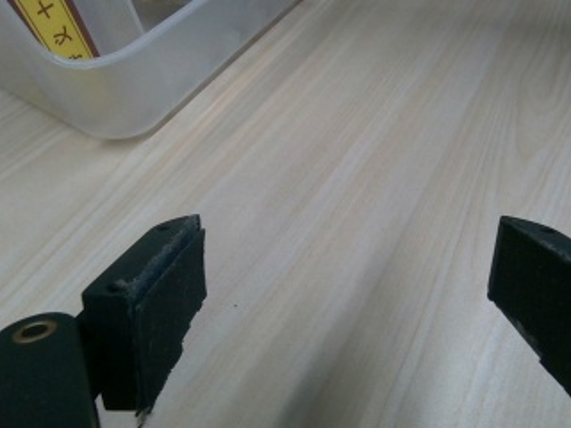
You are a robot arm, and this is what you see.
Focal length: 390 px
<question>What is the distance between the camera and the point at <345, 346>?</question>
<answer>13.9 centimeters</answer>
<question>Please give distance of the point at <446, 136> from the point at <0, 143>.</question>
<answer>21.2 centimeters</answer>
<question>As seen in the photo, which lies farther from the camera: the point at <0, 143> or the point at <414, 330>?</question>
<answer>the point at <0, 143></answer>
<question>Depth estimate for the point at <446, 136>, please.</question>
<answer>19.4 centimeters</answer>
<question>Estimate the true distance between the point at <345, 346> and the point at <480, 68>.</question>
<answer>18.6 centimeters</answer>
<question>the camera and the point at <482, 361> more than 20 centimeters apart? Write 1 for yes and 0 for no.</question>
<answer>0</answer>
<question>I'd like the distance from the camera to the point at <402, 111>.</question>
<answer>20.2 centimeters</answer>
